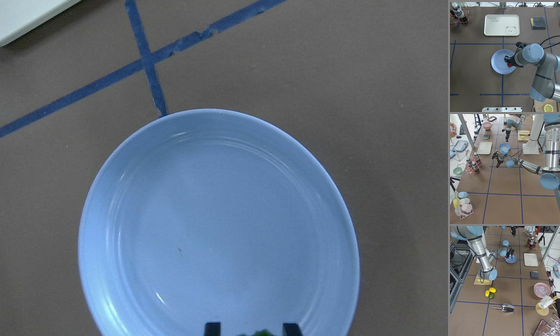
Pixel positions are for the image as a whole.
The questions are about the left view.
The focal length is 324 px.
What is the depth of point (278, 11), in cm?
23.2
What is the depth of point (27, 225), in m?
0.300
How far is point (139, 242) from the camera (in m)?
0.257
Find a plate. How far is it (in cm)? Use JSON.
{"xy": [209, 230], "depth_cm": 24.1}
